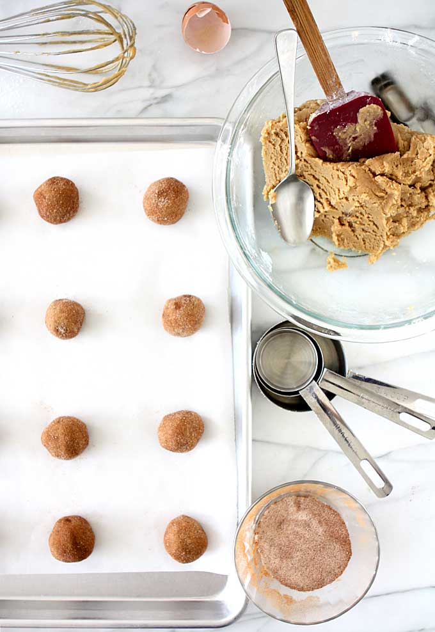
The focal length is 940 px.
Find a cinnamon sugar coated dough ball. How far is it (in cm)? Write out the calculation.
Position in the image: (57, 200)
Opposite edges: (55, 223), (58, 176)
Span in the image = sqrt((58 - 55)^2 + (223 - 176)^2) = 47 px
Physical span: about 3.8 cm
Distance from the camera = focal length * physical span / span in the image = 940 * 3.8 / 47 = 76.0 cm
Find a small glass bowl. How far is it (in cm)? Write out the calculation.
Position in the image: (324, 595)
Opposite edges: (247, 594), (373, 525)
Span in the image = sqrt((373 - 247)^2 + (594 - 525)^2) = 144 px
Physical span: about 11.7 cm
Distance from the camera = focal length * physical span / span in the image = 940 * 11.7 / 144 = 76.4 cm
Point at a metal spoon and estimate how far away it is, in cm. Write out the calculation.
Position in the image: (292, 186)
Opposite edges: (286, 29), (295, 244)
Span in the image = sqrt((295 - 286)^2 + (244 - 29)^2) = 215 px
Physical span: about 16.1 cm
Distance from the camera = focal length * physical span / span in the image = 940 * 16.1 / 215 = 70.4 cm
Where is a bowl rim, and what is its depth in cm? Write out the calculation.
Position in the image: (331, 487)
Opposite edges: (266, 491), (355, 605)
Span in the image = sqrt((355 - 266)^2 + (605 - 491)^2) = 145 px
Physical span: about 11.6 cm
Distance from the camera = focal length * physical span / span in the image = 940 * 11.6 / 145 = 75.2 cm
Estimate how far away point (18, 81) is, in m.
0.782
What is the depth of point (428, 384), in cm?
77.9
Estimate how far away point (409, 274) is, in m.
0.722
